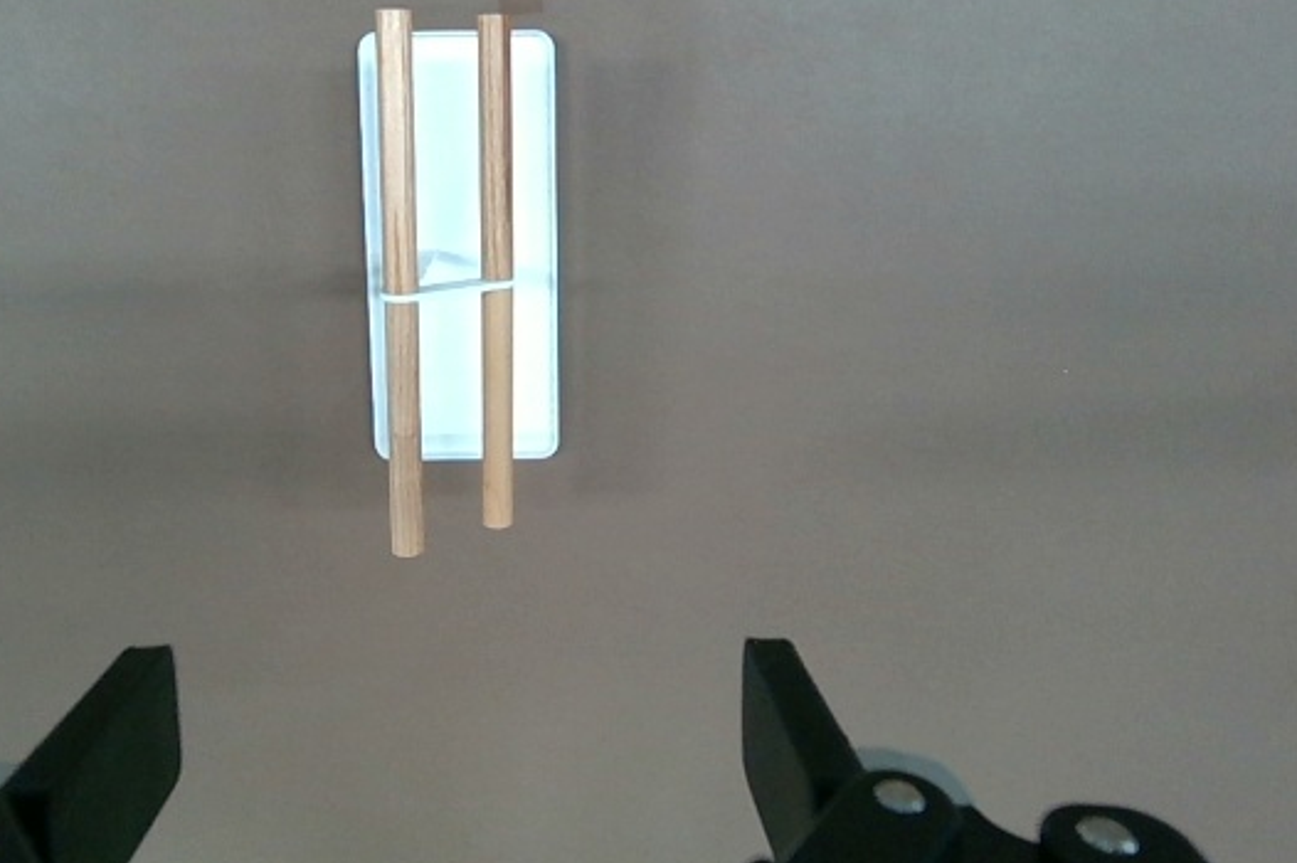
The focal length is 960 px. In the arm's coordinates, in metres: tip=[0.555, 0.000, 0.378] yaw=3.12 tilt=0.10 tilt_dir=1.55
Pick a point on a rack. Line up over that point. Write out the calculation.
Rack: at (403, 289)
Spot straight below the gripper: (502, 326)
Gap right in the image ≈ -0.039 m
Gap up in the image ≈ 0.024 m
Image right, in the arm's axes = (cos(yaw), sin(yaw)) = (cos(3.12), sin(3.12)) = (-1.000, 0.022)
Image up, in the arm's axes = (-sin(yaw), cos(yaw)) = (-0.022, -1.000)
Move = gap right × image right + gap up × image up = -0.039 × (-1.000, 0.022) + 0.024 × (-0.022, -1.000) = (0.038, -0.025) m
New position = tip + move = (0.555, 0.000) + (0.038, -0.025) = (0.593, -0.025) m
Distance to move = √(0.038² + (-0.025)²) = 0.045 m
Lined up before the move (within 0.02 m)? 0.045 ≥ 0.02, so no
